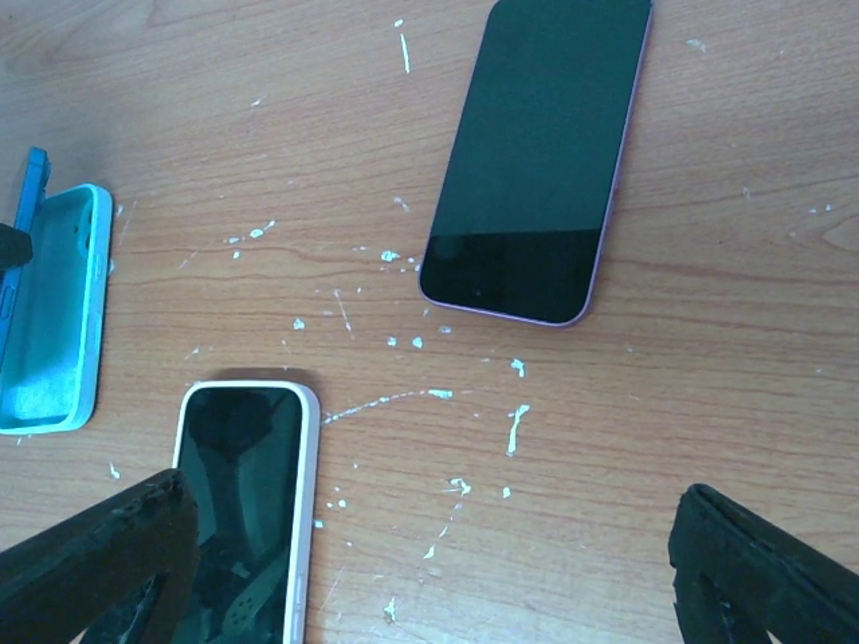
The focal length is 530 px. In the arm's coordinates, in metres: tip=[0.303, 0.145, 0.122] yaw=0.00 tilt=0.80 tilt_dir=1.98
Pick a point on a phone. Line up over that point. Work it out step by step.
Phone: pixel (517, 235)
Where the gripper would land: (553, 470)
Offset right in the image ≈ -0.007 m
Offset up in the image ≈ 0.091 m
Image right, in the arm's axes = (cos(yaw), sin(yaw)) = (cos(0.00), sin(0.00)) = (1.000, 0.000)
Image up, in the arm's axes = (-sin(yaw), cos(yaw)) = (0.000, 1.000)
Move = offset right × image right + offset up × image up = -0.007 × (1.000, 0.000) + 0.091 × (0.000, 1.000) = (-0.007, 0.091) m
Goal = tip + move = (0.303, 0.145) + (-0.007, 0.091) = (0.296, 0.236) m
Length of the move = √((-0.007)² + 0.091²) = 0.091 m
Lined up already (within 0.02 m)? 0.091 ≥ 0.02, so no
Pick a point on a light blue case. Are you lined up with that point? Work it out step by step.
Light blue case: pixel (48, 372)
Where the gripper would land: (553, 470)
Offset right in the image ≈ -0.292 m
Offset up in the image ≈ 0.052 m
Image right, in the arm's axes = (cos(yaw), sin(yaw)) = (cos(0.00), sin(0.00)) = (1.000, 0.000)
Image up, in the arm's axes = (-sin(yaw), cos(yaw)) = (0.000, 1.000)
Move = offset right × image right + offset up × image up = -0.292 × (1.000, 0.000) + 0.052 × (0.000, 1.000) = (-0.292, 0.052) m
Goal = tip + move = (0.303, 0.145) + (-0.292, 0.052) = (0.011, 0.197) m
Length of the move = √((-0.292)² + 0.052²) = 0.297 m
Lined up (within 0.02 m)? 0.297 ≥ 0.02, so no
